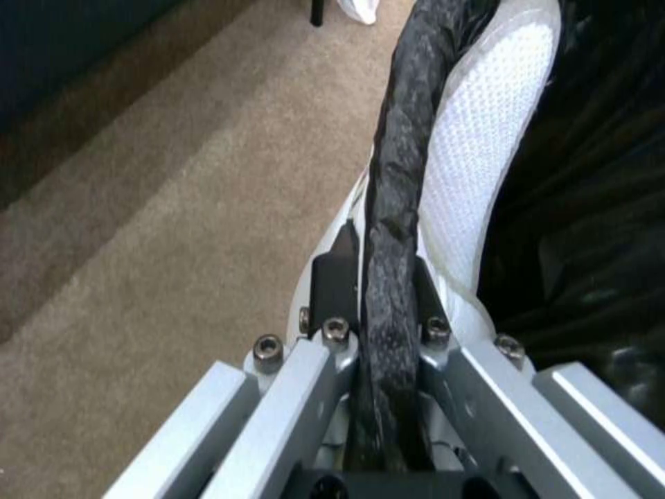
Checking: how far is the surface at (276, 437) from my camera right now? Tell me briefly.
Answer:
Looks like 2.6 inches.
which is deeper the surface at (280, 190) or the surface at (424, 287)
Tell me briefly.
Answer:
The farther one is the surface at (280, 190).
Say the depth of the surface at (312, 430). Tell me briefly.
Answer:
That's 3.2 inches.
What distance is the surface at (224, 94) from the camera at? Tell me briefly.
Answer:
Depth: 22.4 inches.
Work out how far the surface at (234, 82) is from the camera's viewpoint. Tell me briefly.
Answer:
The surface at (234, 82) sits about 23.0 inches away.
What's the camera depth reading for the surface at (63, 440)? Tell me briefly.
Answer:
It's 13.9 inches away.
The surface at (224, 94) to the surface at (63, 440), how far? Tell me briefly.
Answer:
I get 16.6 inches.
